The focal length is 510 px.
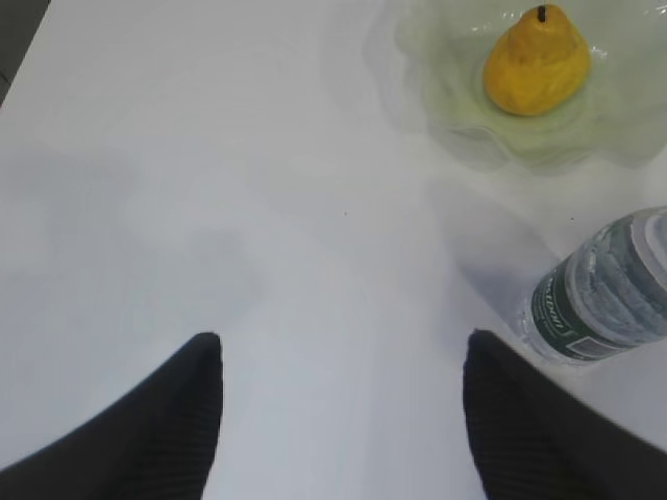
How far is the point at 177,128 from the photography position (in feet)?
1.384

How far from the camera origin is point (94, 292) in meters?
0.372

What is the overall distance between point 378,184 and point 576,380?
190 millimetres

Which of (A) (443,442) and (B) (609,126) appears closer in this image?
(A) (443,442)

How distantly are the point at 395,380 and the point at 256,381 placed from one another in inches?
3.61

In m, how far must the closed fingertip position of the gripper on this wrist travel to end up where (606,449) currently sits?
0.060

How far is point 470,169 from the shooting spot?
396mm

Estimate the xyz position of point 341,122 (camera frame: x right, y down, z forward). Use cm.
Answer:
(0.6, -9.1, 41.7)

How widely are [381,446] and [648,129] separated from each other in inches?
11.90

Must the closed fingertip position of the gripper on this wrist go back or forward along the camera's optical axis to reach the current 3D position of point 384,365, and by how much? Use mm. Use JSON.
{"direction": "forward", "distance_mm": 221}

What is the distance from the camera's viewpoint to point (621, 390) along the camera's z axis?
1.083 feet

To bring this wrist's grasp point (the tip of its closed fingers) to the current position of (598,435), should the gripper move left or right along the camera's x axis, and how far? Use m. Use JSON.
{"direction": "right", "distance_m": 0.037}

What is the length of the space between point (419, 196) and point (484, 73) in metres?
0.108

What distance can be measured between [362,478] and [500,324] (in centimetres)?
13.5

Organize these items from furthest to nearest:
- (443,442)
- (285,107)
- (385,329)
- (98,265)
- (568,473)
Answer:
(285,107) > (98,265) > (385,329) > (443,442) > (568,473)

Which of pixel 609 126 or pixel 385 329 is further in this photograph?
pixel 609 126

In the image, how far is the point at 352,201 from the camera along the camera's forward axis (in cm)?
38.9

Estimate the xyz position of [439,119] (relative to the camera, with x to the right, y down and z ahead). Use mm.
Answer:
(84, -93, 413)

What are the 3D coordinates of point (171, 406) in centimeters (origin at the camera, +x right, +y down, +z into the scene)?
(-2.8, 2.9, 8.8)

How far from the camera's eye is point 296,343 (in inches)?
13.78

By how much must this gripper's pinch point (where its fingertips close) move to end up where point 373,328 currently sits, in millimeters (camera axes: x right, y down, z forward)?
(25, 33, 231)

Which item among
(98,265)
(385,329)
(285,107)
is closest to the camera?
(385,329)

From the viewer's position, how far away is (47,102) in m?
0.437

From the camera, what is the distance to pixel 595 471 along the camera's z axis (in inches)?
2.64

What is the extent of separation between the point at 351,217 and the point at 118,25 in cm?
28.4

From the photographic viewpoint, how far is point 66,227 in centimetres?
39.2

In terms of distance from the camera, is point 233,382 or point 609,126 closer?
point 233,382
